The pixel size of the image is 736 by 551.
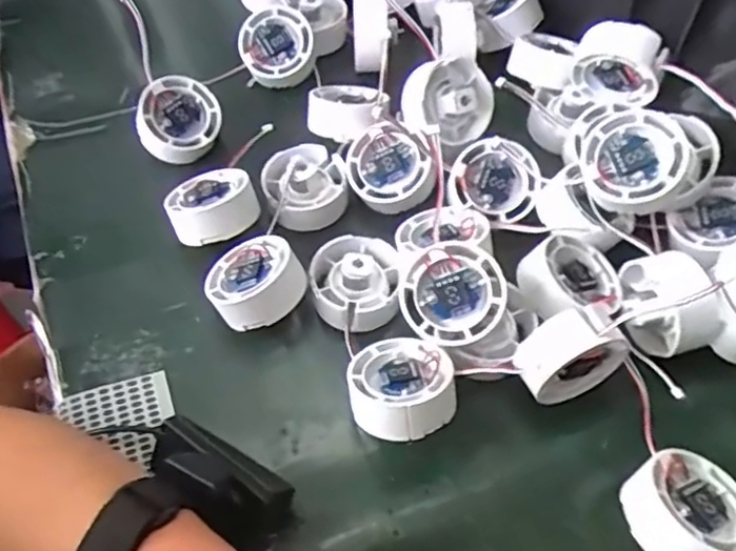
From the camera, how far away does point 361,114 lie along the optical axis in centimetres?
46.3

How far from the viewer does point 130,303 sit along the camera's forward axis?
41.3 centimetres

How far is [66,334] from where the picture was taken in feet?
1.31

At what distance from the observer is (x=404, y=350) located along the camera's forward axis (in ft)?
1.21

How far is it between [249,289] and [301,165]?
0.10 m

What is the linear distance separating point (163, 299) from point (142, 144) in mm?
125

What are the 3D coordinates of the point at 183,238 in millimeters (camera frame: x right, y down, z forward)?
(-113, -23, 413)

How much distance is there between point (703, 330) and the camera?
0.36m

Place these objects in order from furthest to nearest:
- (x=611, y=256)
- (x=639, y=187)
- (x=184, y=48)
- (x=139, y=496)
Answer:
(x=184, y=48), (x=611, y=256), (x=639, y=187), (x=139, y=496)

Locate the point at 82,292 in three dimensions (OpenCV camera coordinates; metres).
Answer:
(-0.179, 0.011, 0.419)

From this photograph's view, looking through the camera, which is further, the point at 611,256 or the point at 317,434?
the point at 611,256

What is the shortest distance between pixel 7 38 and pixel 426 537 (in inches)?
20.51

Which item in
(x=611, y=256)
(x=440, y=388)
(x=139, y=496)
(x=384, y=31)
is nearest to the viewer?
(x=139, y=496)

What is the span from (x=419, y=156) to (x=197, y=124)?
6.20 inches

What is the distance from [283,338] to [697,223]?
0.26m

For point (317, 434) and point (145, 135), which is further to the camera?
point (145, 135)

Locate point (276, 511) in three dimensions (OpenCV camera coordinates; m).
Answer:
(-0.043, 0.112, 0.320)

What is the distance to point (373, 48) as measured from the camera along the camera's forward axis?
19.77 inches

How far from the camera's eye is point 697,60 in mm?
420

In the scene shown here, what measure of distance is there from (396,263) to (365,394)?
0.09m

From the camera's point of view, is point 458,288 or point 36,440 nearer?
point 36,440

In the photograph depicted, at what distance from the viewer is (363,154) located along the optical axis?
43.7 centimetres

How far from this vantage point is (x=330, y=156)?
0.45m
